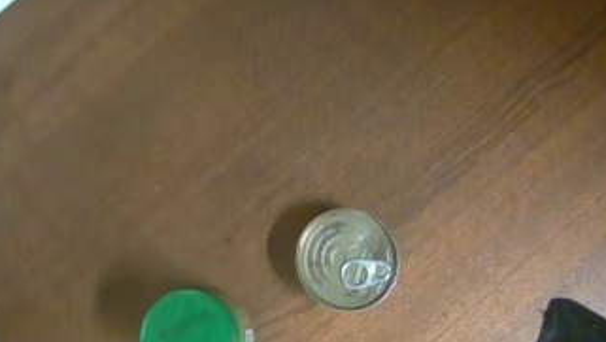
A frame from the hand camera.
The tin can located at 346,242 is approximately 0.073m in width.
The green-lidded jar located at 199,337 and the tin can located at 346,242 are 0.130m apart.
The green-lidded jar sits 0.412m from the camera.
